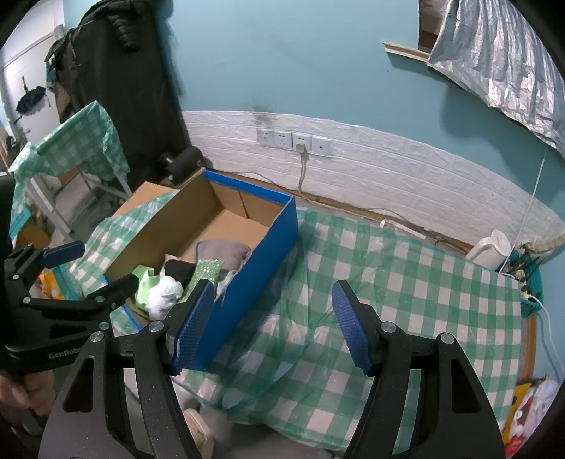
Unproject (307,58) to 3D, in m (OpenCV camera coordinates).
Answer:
(0.116, -0.589, 0.576)

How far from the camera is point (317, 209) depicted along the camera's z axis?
1.017 meters

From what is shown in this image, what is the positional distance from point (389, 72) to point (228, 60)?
24.77 inches

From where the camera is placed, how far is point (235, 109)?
2.899 ft

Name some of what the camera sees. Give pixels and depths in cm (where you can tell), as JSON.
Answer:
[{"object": "white kettle", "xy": [491, 249]}, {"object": "checked tablecloth", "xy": [406, 282], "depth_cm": 35.8}]

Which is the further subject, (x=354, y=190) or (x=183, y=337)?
(x=354, y=190)

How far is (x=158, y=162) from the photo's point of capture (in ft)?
3.467

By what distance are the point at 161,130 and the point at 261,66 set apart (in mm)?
641

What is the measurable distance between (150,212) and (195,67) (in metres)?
0.752

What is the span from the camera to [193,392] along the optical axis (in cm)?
25.8

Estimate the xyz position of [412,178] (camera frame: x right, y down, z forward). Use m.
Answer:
(0.539, -0.197, 0.710)

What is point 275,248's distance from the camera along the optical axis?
13.64 inches

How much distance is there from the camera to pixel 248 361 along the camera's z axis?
287 millimetres

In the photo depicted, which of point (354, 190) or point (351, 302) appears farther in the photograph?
point (354, 190)

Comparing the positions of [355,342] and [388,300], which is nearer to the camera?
[355,342]

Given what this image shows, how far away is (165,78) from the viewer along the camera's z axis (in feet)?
2.746

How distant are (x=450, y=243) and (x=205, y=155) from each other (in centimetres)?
140.7

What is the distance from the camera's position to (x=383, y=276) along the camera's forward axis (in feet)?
1.225
